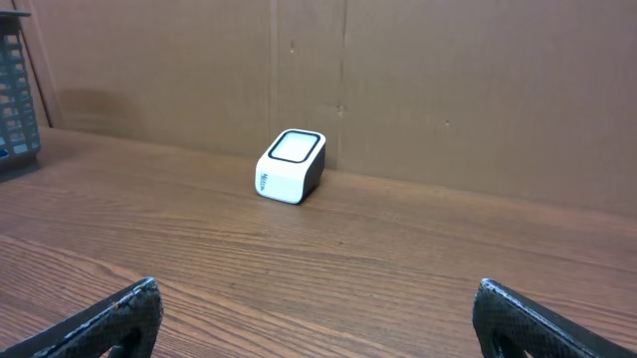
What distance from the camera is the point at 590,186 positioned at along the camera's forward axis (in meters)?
0.530

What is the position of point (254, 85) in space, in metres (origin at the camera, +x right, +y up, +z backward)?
(-0.126, 0.191, -0.666)

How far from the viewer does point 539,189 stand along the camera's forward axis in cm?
55.7

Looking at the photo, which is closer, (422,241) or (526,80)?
(422,241)

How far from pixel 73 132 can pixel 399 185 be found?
0.868 metres

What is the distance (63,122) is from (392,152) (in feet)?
3.020

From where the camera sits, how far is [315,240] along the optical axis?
0.442 metres

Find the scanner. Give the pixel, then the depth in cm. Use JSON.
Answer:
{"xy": [292, 166], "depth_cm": 52.0}

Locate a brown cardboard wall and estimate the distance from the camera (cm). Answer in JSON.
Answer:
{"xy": [449, 89], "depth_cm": 54.9}

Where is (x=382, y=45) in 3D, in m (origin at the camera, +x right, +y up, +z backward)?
(0.117, 0.230, -0.559)

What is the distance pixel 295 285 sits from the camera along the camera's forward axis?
1.186ft

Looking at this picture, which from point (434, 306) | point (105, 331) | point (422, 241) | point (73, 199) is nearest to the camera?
point (105, 331)

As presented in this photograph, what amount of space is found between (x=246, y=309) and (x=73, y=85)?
85.9cm

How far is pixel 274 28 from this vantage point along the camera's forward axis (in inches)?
24.07

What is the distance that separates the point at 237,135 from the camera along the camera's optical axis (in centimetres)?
72.3

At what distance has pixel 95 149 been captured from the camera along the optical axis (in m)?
0.750

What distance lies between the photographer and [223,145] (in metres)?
0.746

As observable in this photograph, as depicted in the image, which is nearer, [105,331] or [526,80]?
[105,331]

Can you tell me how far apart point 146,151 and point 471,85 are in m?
0.690
